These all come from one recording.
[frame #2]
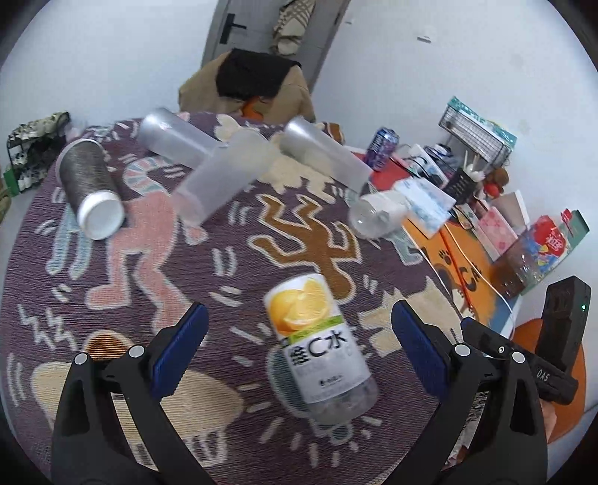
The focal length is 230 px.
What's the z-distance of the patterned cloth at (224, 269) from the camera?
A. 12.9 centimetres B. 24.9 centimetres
B
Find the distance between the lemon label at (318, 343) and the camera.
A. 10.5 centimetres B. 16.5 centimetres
B
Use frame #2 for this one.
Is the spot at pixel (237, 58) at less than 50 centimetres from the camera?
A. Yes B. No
B
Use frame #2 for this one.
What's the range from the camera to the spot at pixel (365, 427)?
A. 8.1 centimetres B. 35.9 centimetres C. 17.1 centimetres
C
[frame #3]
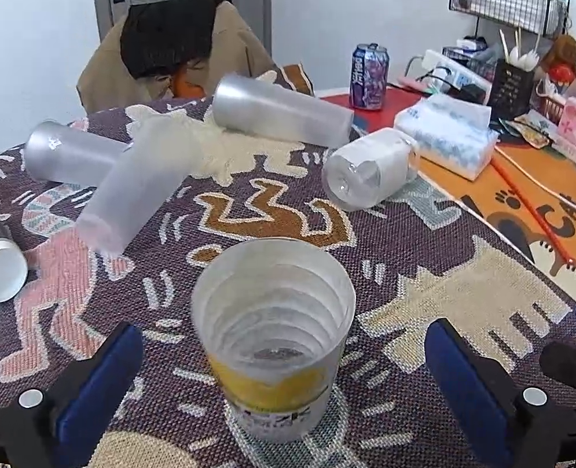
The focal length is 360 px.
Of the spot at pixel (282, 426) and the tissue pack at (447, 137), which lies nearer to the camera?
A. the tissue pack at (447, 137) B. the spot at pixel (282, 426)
B
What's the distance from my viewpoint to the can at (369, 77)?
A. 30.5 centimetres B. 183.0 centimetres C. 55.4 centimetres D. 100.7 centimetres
C
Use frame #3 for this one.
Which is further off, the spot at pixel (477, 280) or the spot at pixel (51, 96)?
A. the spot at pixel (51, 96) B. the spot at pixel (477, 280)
A
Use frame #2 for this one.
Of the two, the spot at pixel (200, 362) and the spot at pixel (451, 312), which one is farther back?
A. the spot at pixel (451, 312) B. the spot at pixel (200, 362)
A
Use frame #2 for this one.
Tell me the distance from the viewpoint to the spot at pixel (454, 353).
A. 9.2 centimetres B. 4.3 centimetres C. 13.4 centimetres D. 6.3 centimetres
D
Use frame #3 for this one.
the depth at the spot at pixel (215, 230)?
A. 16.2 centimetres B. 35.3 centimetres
B
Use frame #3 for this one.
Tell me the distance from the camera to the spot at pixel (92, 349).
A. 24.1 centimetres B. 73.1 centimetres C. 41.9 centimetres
A
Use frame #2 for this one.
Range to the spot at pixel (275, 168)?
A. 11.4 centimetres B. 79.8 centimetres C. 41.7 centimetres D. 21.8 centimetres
C
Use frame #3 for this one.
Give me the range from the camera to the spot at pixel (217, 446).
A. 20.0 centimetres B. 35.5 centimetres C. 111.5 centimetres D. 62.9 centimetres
A
